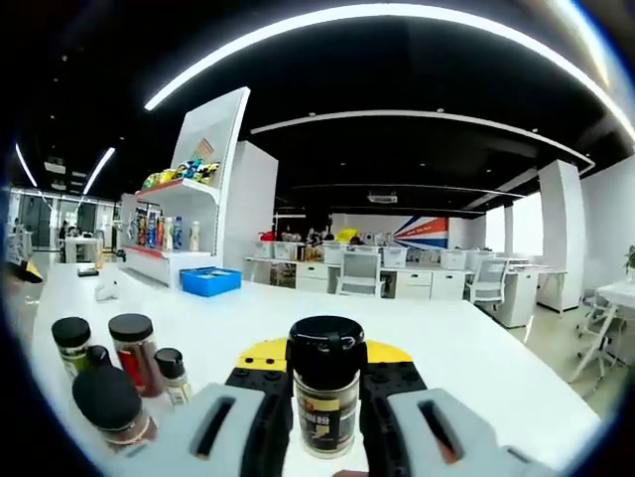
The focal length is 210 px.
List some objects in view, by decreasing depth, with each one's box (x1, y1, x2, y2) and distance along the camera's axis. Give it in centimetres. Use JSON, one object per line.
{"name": "white storage bin", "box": [254, 240, 274, 258], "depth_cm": 274.7}
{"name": "white storage bin", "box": [273, 241, 303, 260], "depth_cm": 265.9}
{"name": "white drawer cabinet", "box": [297, 262, 328, 280], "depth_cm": 247.4}
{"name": "white storage bin", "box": [322, 241, 346, 264], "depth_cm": 238.0}
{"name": "white office chair", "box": [336, 251, 383, 297], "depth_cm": 231.5}
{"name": "white storage bin", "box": [382, 246, 408, 268], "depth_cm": 220.5}
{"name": "white drawer cabinet", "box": [395, 270, 432, 300], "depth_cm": 212.2}
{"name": "white storage bin", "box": [441, 249, 466, 270], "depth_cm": 208.3}
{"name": "white drawer cabinet", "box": [431, 270, 465, 300], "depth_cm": 199.9}
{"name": "white office chair", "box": [466, 258, 509, 304], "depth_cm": 184.4}
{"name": "colorful bottle", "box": [173, 217, 183, 250], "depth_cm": 111.1}
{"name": "colorful bottle", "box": [190, 221, 199, 251], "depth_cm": 103.4}
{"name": "white display shelf", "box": [135, 178, 219, 205], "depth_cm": 91.3}
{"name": "colorful bottle", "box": [146, 212, 156, 248], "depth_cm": 89.1}
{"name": "colorful bottle", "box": [163, 217, 173, 251], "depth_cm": 86.0}
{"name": "blue plastic tray", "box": [181, 267, 242, 297], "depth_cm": 76.2}

